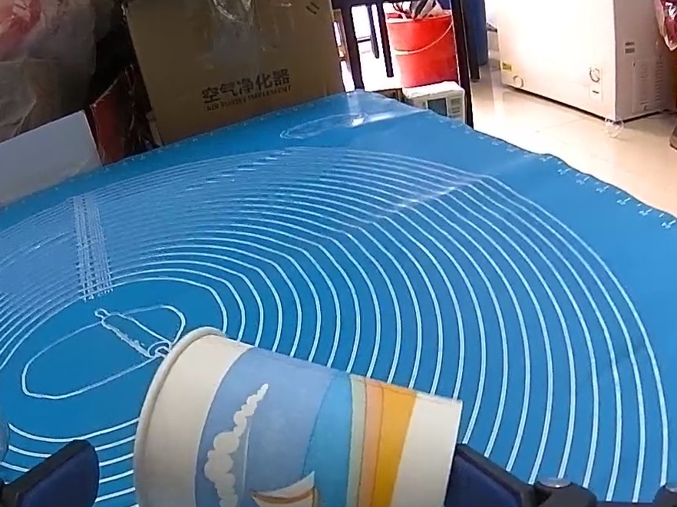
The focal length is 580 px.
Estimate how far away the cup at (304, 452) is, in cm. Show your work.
Actual size ~ 7.9 cm
Endpoints: (139, 419), (447, 482)
Size in pixels = sqrt((447 - 139)**2 + (482 - 419)**2) = 314 px
Distance from the camera = focal length * actual size / size in pixels = 580 * 7.9 / 314 = 14.6 cm
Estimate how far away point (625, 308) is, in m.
0.237
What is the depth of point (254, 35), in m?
0.608
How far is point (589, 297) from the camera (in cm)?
24.9
